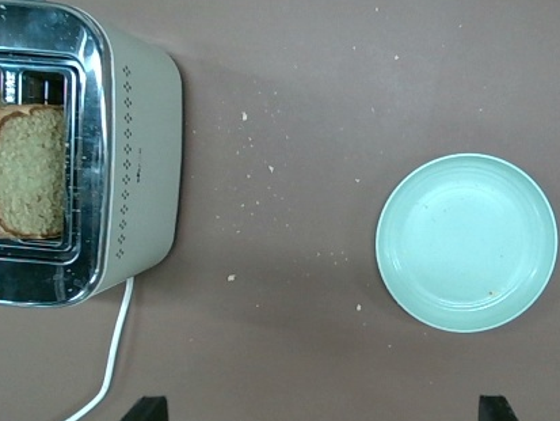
gripper right or left of the pale mint-green plate at (467, 242)?
A: left B: right
Answer:
A: left
Should the robot shift its gripper right or left to close the space between the gripper and the slice?
A: right B: left
Answer:
B: left
to bring the slice to the pale mint-green plate at (467, 242), closer to camera or farther from camera?
A: closer B: farther
Answer:
B: farther
Horizontal direction for moving the pale mint-green plate at (467, 242) to the toaster? (left/right)
A: left B: right
Answer:
A: left
Vertically in the frame, which direction is the toaster from the pale mint-green plate at (467, 242): down or up?
A: up B: down
Answer:
A: up
In the image, which vertical direction moves the gripper toward the slice?
A: up B: down
Answer:
A: up
